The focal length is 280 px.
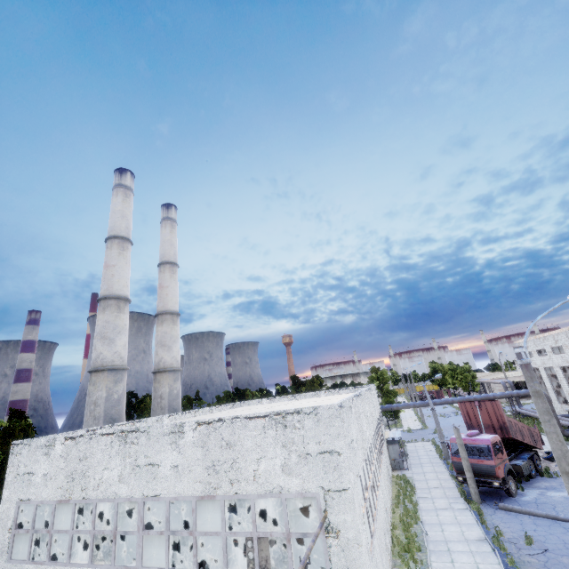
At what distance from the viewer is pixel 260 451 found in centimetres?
1116

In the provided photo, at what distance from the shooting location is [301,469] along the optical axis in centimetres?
1048

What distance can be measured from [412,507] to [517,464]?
348 inches

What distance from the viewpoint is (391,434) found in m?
28.9

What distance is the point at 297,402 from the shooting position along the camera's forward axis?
3069 centimetres

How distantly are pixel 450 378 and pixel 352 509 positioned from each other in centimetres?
8116

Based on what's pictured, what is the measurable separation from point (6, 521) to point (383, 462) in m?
23.0

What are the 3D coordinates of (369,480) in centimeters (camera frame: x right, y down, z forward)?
(418, 964, 1399)

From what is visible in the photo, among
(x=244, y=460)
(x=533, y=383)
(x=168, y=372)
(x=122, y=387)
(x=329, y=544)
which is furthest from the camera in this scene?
(x=168, y=372)

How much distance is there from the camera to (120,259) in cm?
2692

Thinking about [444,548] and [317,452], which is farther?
[444,548]

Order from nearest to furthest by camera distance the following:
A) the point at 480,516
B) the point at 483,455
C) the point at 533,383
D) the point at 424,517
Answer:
the point at 533,383, the point at 480,516, the point at 424,517, the point at 483,455

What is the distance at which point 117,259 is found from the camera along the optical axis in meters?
26.8

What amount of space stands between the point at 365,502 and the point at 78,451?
45.2 feet

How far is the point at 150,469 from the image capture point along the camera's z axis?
41.1 feet

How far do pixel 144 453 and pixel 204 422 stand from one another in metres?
3.34

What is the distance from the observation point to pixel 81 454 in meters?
14.0

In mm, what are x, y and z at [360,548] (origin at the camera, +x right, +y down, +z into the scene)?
(2467, 8585, 9234)

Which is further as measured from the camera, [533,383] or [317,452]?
[317,452]

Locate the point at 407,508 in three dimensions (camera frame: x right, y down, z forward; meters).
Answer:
(8.20, 14.94, 18.94)

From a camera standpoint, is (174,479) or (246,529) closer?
(174,479)

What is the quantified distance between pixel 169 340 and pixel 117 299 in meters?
7.38

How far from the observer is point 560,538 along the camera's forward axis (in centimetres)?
1432
